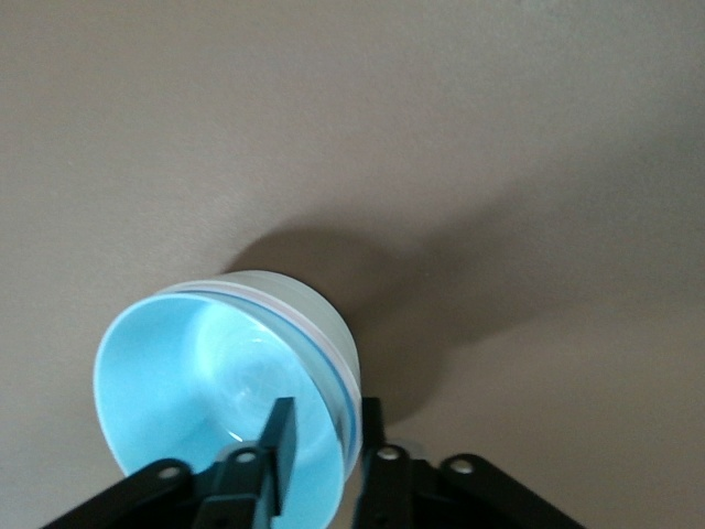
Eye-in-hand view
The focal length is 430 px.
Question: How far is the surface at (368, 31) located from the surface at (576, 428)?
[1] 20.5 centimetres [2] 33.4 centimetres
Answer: [1]

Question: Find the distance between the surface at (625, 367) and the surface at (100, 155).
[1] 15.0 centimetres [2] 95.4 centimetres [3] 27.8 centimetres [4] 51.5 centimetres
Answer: [3]

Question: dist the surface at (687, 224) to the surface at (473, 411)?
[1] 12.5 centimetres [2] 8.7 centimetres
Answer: [1]

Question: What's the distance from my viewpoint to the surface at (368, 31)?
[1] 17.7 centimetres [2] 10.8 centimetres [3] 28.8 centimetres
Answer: [1]

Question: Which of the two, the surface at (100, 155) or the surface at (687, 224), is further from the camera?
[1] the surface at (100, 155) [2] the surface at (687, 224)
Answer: [1]

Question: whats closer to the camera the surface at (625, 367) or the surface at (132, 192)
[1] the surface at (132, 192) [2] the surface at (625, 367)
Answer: [2]

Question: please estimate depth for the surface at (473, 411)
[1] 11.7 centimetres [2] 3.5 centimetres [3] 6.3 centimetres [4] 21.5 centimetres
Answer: [4]

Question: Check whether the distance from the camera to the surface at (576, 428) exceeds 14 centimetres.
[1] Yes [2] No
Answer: [1]

